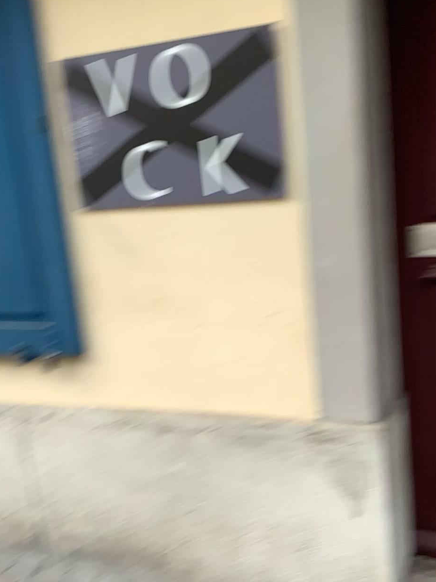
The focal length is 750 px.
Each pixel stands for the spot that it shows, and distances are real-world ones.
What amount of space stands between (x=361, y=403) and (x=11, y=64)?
1.26 m

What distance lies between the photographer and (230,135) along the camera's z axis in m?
1.81

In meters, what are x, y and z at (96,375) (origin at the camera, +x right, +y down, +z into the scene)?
(-0.35, 0.24, 2.15)

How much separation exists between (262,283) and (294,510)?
61 cm

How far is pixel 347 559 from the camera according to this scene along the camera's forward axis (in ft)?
6.33

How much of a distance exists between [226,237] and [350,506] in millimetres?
749

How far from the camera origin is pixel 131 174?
194 cm

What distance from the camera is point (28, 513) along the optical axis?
7.78 ft

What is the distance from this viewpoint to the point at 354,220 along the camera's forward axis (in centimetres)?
179

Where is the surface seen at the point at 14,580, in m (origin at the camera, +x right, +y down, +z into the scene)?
(-0.63, 0.89, 2.30)

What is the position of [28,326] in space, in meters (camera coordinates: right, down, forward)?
(-0.54, 0.10, 2.17)

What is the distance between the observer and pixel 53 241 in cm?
207

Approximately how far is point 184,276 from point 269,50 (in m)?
0.59

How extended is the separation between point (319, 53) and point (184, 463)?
1.12m

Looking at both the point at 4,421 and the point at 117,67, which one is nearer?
the point at 117,67

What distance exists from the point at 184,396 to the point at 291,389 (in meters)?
0.31

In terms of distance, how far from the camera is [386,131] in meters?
1.88

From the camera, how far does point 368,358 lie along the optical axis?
1823 mm

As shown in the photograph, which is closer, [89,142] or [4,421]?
[89,142]

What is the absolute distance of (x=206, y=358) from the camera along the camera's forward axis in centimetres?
199
